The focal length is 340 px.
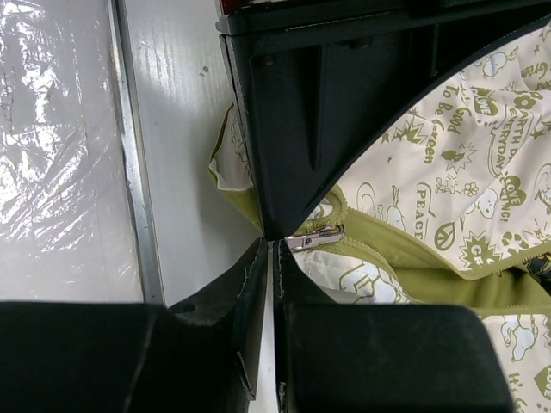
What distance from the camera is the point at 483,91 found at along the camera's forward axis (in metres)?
0.34

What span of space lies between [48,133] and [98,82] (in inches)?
1.54

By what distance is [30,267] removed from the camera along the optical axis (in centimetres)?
16.2

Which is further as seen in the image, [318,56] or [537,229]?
[537,229]

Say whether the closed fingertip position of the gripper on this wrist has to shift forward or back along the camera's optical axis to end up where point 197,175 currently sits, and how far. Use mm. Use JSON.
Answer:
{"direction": "forward", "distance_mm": 62}

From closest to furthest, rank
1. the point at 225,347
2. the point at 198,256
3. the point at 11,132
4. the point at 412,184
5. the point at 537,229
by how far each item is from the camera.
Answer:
the point at 225,347, the point at 11,132, the point at 198,256, the point at 412,184, the point at 537,229

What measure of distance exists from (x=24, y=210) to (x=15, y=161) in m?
0.02

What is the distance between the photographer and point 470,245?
0.34 metres

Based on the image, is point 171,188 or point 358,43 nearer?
point 358,43

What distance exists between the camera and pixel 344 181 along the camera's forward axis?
26.0 centimetres

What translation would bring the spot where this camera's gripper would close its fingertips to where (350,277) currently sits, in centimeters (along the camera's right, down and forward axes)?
(3.9, 1.8, 1.8)

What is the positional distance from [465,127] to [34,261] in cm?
31.9

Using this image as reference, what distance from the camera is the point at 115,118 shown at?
0.19 metres

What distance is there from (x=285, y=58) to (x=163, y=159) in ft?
0.43

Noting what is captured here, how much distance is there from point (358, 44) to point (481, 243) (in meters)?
0.32

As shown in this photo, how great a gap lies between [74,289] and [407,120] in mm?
253

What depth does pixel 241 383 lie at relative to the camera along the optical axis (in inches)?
3.68

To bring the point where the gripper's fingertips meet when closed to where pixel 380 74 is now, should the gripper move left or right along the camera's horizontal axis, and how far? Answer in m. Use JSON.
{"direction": "right", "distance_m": 0.037}

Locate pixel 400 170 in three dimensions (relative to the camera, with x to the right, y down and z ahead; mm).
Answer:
(100, -29, 286)

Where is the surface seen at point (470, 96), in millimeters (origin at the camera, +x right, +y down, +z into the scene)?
(161, -92, 287)

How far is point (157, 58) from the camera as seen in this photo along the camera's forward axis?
0.21 m

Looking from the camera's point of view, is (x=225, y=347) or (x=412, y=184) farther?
(x=412, y=184)

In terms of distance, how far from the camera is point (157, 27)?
0.681ft

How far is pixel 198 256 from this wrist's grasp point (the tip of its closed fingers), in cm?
7.5

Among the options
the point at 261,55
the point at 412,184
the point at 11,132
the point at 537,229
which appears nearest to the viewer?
the point at 261,55

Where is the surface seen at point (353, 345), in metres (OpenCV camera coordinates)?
(0.007, 0.013, 0.031)

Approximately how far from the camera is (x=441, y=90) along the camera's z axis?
0.895 ft
